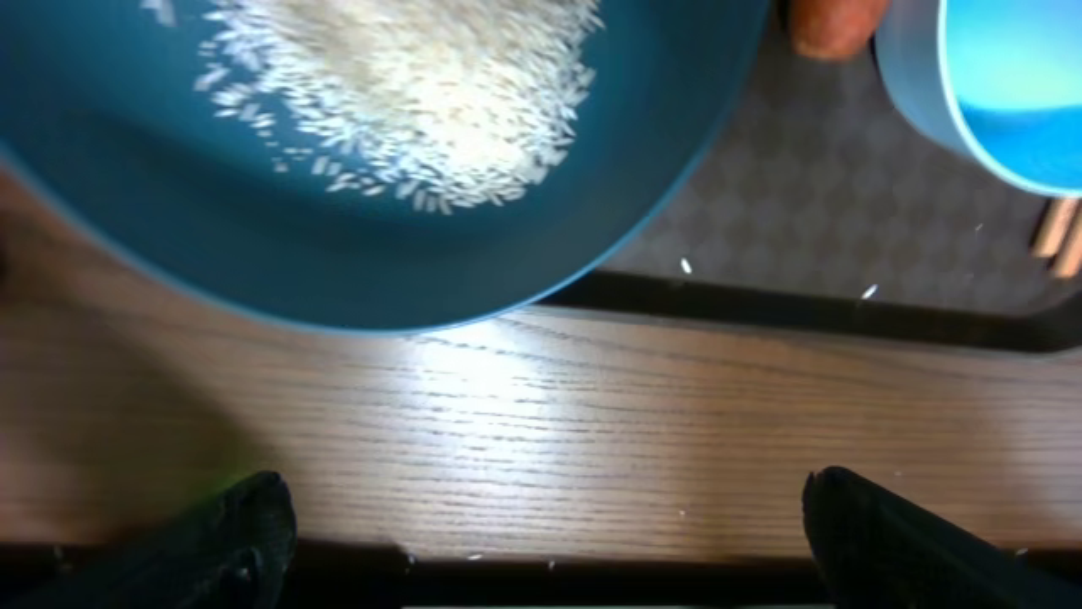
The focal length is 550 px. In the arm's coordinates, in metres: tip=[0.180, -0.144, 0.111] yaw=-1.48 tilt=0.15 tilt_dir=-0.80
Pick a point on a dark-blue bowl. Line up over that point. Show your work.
Dark-blue bowl: pixel (153, 170)
Spot straight below the gripper: (505, 283)
Error right in the image: about -0.104 m
Error up in the image: about 0.046 m
Image right, in the arm's axes = (cos(yaw), sin(yaw)) = (cos(-1.48), sin(-1.48)) = (0.091, -0.996)
Image up, in the arm's axes = (-sin(yaw), cos(yaw)) = (0.996, 0.091)
Move = error right * image right + error up * image up = -0.104 * (0.091, -0.996) + 0.046 * (0.996, 0.091) = (0.036, 0.108) m
Goal = tip + move = (0.180, -0.144) + (0.036, 0.108) = (0.216, -0.036) m
Length of the move = sqrt(0.036^2 + 0.108^2) = 0.114 m
Lined up to begin with (within 0.02 m)? 0.114 >= 0.02, so no
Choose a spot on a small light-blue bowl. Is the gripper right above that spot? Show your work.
Small light-blue bowl: pixel (978, 56)
Spot straight below the gripper: (505, 283)
Error right in the image: about 0.165 m
Error up in the image: about 0.080 m
Image right, in the arm's axes = (cos(yaw), sin(yaw)) = (cos(-1.48), sin(-1.48)) = (0.091, -0.996)
Image up, in the arm's axes = (-sin(yaw), cos(yaw)) = (0.996, 0.091)
Move = error right * image right + error up * image up = 0.165 * (0.091, -0.996) + 0.080 * (0.996, 0.091) = (0.095, -0.157) m
Goal = tip + move = (0.180, -0.144) + (0.095, -0.157) = (0.275, -0.301) m
Length of the move = sqrt(0.095^2 + (-0.157)^2) = 0.184 m
Lined up (within 0.02 m)? 0.184 >= 0.02, so no
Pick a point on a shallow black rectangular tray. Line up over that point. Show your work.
Shallow black rectangular tray: pixel (829, 213)
Spot straight below the gripper: (505, 283)
Error right in the image: about 0.123 m
Error up in the image: about 0.025 m
Image right, in the arm's axes = (cos(yaw), sin(yaw)) = (cos(-1.48), sin(-1.48)) = (0.091, -0.996)
Image up, in the arm's axes = (-sin(yaw), cos(yaw)) = (0.996, 0.091)
Move = error right * image right + error up * image up = 0.123 * (0.091, -0.996) + 0.025 * (0.996, 0.091) = (0.036, -0.120) m
Goal = tip + move = (0.180, -0.144) + (0.036, -0.120) = (0.216, -0.264) m
Length of the move = sqrt(0.036^2 + (-0.120)^2) = 0.125 m
Lined up to begin with (within 0.02 m)? 0.125 >= 0.02, so no
